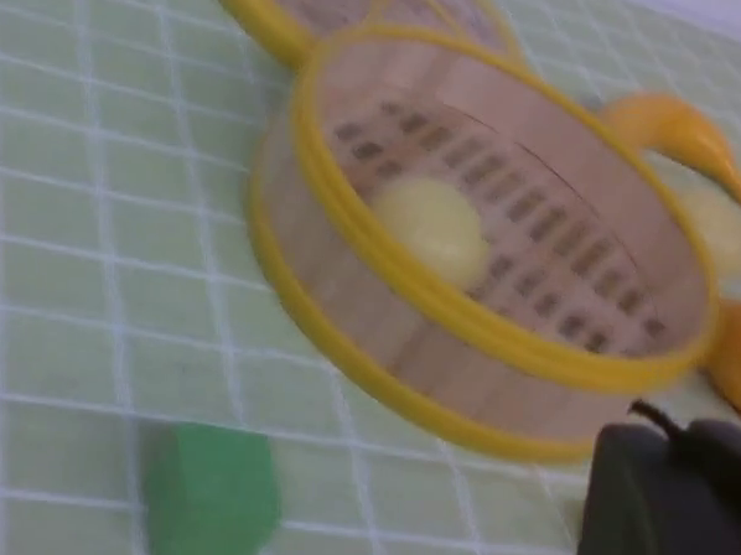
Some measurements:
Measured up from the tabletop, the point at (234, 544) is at 0.018 meters.
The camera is 0.320 meters above the tabletop.
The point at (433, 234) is 0.060 meters above the tabletop.
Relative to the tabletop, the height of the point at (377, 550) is 0.000 meters.
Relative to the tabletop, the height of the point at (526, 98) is 0.055 meters.
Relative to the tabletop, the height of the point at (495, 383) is 0.040 meters.
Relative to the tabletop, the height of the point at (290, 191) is 0.040 meters.
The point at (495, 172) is 0.026 meters above the tabletop.
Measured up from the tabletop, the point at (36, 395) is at 0.000 meters.
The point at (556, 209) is 0.026 meters above the tabletop.
